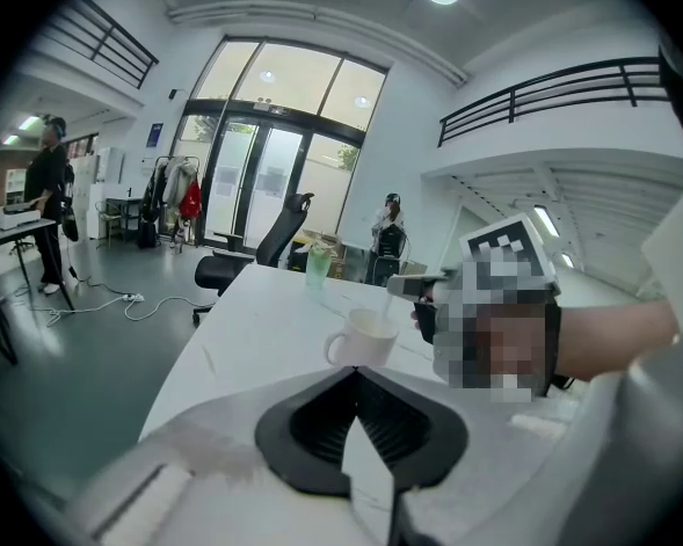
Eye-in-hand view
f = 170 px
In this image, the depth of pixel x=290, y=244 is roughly 2.8 metres.
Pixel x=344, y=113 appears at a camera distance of 2.4 metres.
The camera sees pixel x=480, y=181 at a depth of 2.3 metres.
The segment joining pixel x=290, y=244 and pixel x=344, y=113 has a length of 2.5 metres.
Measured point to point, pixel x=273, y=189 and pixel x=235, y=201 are 0.7 metres apart.
